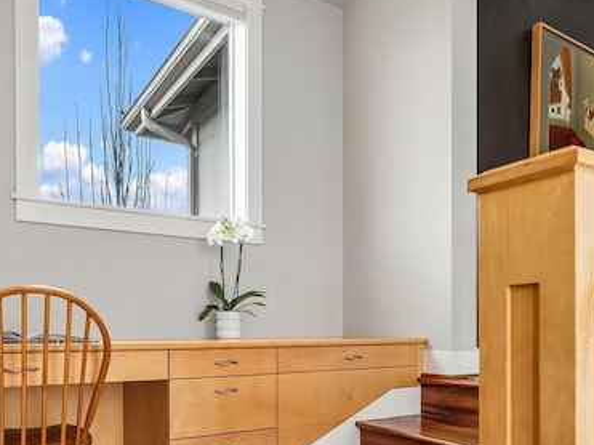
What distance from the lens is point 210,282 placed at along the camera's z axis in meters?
3.04

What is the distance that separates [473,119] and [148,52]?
174 cm

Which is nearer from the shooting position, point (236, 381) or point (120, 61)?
point (236, 381)

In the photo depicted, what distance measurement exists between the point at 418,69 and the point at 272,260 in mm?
1288

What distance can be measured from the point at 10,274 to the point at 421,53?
2309 millimetres

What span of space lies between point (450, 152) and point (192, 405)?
5.69ft

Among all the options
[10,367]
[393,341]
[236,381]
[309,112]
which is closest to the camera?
[10,367]

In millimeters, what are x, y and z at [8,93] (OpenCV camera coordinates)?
(-1289, -574, 2586)

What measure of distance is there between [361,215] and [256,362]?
1359 millimetres

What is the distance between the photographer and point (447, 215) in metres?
2.94

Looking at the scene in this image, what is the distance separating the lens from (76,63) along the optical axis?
291 cm

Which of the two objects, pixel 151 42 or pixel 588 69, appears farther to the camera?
pixel 588 69

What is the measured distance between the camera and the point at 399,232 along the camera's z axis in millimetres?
3218

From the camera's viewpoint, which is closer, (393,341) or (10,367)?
(10,367)

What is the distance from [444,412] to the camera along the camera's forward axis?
272cm

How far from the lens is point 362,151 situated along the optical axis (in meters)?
3.53

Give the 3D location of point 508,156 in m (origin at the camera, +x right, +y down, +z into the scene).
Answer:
(1.16, -0.36, 3.32)

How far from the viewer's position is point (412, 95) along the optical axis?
321 centimetres

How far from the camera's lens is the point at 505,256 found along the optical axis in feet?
3.25

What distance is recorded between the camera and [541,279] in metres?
0.92

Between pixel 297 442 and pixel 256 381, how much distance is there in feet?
1.12

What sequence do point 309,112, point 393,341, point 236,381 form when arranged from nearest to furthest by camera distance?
point 236,381 < point 393,341 < point 309,112

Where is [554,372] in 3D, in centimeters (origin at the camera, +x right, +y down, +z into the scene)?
(39, 23, 89)
